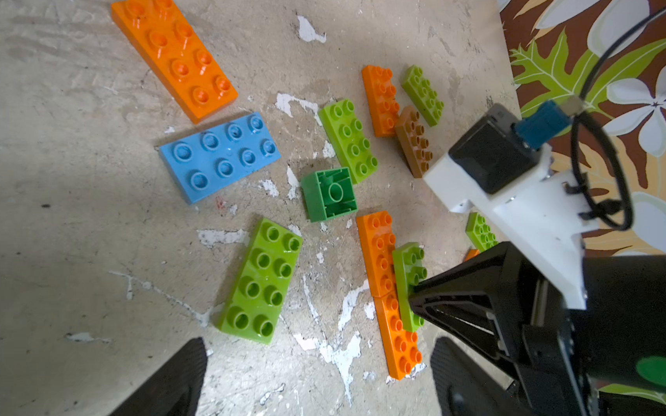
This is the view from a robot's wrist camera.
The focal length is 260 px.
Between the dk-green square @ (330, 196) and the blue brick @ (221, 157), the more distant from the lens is the dk-green square.
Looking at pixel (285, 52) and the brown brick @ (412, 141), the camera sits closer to pixel (285, 52).
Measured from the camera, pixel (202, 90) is 14.5 cm away.
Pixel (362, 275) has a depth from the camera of 21.9 cm.
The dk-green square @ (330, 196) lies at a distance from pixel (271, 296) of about 7.2 cm.
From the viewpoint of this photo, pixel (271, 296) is 15.2 cm away.
